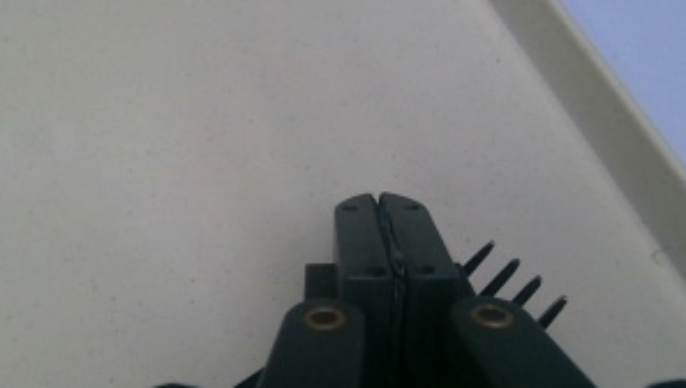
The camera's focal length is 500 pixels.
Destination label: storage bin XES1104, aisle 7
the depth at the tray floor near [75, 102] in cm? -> 12.6
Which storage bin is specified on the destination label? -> The label specifies storage bin XES1104.
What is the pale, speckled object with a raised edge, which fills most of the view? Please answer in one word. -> Tray
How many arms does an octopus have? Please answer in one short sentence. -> An octopus has eight arms.
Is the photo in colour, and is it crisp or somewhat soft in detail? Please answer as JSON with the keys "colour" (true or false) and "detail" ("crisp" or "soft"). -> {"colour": true, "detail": "soft"}
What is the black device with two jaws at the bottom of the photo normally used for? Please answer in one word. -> Grasping
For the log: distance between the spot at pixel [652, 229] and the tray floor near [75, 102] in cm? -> 14.7
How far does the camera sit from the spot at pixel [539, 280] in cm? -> 11.6
